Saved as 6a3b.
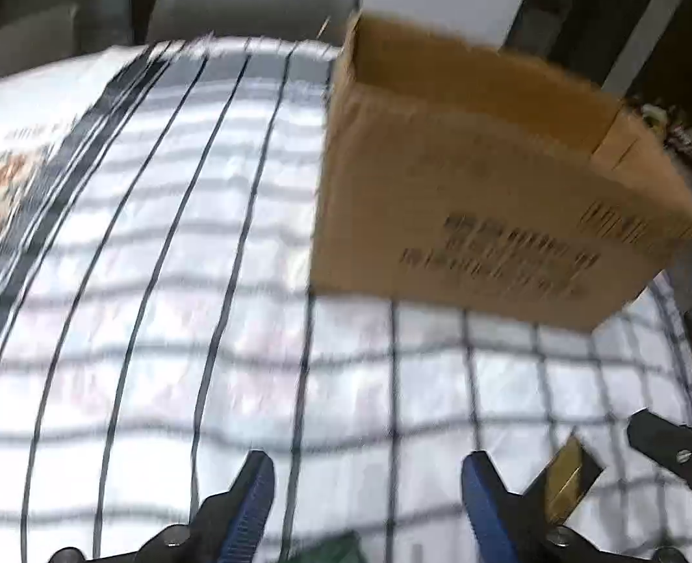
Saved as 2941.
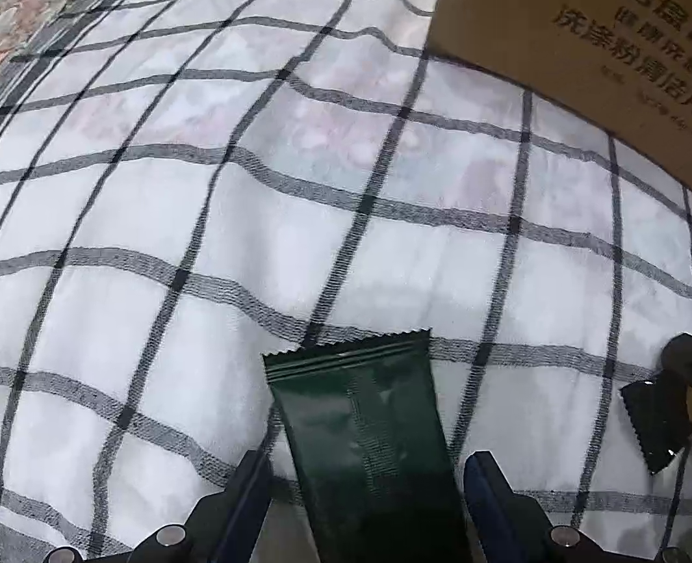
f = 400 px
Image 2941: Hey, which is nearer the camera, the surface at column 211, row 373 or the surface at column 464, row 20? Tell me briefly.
Closer: the surface at column 211, row 373
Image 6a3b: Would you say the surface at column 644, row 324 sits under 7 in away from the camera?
no
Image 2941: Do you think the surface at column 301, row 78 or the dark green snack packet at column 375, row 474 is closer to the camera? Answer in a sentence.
The dark green snack packet at column 375, row 474 is nearer.
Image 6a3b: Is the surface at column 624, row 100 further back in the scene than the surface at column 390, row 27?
yes
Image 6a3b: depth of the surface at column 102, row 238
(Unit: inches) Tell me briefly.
Estimated at 11.1 in.
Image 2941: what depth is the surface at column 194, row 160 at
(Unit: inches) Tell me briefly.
About 6.0 in from the camera.
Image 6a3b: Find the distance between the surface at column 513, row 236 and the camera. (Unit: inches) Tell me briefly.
About 8.2 in from the camera.
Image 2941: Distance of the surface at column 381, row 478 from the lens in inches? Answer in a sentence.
It's about 4.2 in away.
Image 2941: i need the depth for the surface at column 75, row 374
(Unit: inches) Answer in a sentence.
It's 4.7 in away.
